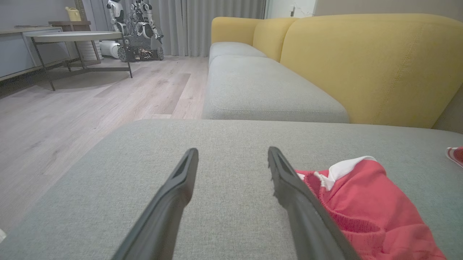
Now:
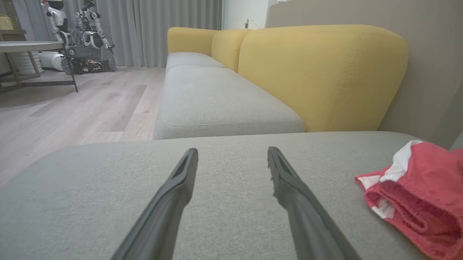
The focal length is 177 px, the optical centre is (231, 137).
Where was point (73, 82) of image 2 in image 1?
[128, 69]
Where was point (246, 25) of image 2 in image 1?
[291, 13]
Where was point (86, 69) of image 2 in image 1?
[138, 57]
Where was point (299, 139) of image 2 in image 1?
[343, 128]
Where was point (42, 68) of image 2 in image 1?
[102, 55]
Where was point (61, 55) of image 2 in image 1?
[118, 44]
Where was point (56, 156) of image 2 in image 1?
[134, 125]
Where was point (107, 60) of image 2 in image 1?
[156, 50]
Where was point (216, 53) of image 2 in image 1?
[258, 43]
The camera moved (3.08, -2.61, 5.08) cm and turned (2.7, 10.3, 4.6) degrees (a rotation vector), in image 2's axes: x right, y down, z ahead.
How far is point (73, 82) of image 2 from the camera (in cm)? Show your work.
In image 1: (128, 69)
Lens distortion: too large to triangulate
Depth by eye ≈ 168.3 cm
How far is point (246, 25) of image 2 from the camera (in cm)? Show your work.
In image 1: (291, 13)
Lens distortion: small
With the camera's turn undone = (291, 13) rotated by (-2.7, -10.3, -4.6) degrees = (247, 26)
Disparity in x = 247 - 246 = 1 px, too small to triangulate
Depth by eye ≈ 209.6 cm
